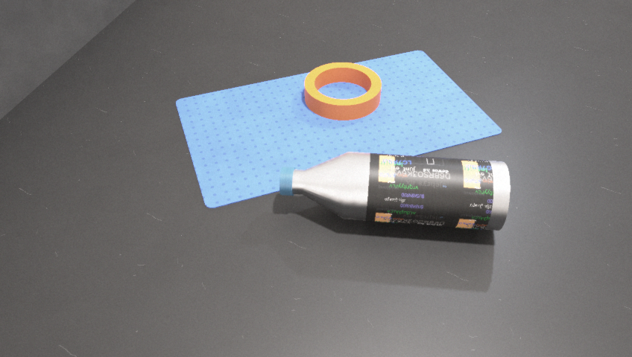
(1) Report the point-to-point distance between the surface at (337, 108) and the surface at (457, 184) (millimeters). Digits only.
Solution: 218
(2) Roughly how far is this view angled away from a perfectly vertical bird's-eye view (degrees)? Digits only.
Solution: 46
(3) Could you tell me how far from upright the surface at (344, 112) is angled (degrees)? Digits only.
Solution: 0
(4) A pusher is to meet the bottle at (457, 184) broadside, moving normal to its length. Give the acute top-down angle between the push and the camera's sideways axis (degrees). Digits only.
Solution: 83
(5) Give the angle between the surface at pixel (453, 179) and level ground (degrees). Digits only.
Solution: 24
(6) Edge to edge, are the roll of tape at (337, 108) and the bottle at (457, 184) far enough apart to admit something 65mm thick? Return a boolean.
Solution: true
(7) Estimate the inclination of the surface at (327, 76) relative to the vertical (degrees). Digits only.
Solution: 0
